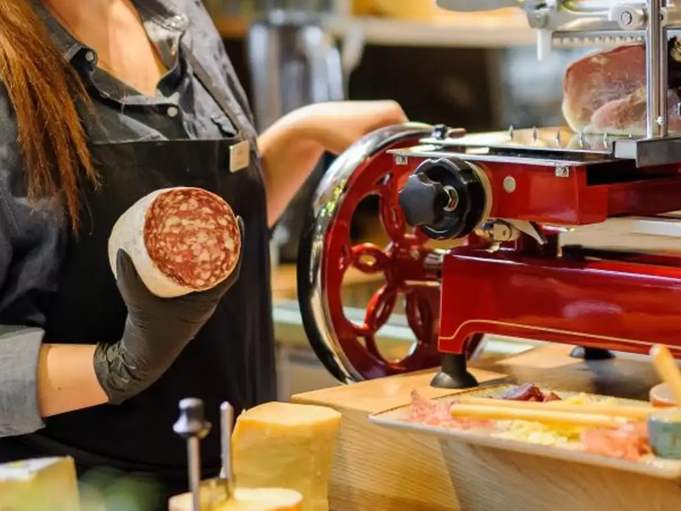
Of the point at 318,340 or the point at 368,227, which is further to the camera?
the point at 368,227

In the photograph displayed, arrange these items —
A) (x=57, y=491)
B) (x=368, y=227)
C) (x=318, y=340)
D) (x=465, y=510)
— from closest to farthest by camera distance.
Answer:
(x=57, y=491), (x=465, y=510), (x=318, y=340), (x=368, y=227)

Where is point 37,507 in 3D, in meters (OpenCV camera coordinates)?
(-0.21, 0.17, 1.32)

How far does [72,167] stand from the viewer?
198 cm

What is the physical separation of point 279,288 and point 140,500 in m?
1.75

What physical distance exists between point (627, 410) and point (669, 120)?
317 millimetres

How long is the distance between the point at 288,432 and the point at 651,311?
1.14 feet

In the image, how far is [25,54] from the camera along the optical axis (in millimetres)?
1989

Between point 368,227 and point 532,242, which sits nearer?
point 532,242

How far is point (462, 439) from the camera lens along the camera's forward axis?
4.98 feet

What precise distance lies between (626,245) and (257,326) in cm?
64

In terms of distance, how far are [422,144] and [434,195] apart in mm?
126

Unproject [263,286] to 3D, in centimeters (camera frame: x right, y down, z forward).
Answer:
(-9, 4, 228)

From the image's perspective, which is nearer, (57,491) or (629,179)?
(57,491)

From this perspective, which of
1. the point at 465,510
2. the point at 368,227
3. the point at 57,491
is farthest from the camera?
the point at 368,227

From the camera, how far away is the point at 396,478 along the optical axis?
65.3 inches

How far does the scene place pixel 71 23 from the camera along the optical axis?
2.12 meters

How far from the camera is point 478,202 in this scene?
1.70 metres

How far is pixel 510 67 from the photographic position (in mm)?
4056

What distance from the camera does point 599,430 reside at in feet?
4.83

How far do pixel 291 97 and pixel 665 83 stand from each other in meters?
2.16

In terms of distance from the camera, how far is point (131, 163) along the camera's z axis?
2053mm

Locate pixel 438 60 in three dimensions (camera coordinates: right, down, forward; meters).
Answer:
(0.21, -0.43, 4.18)
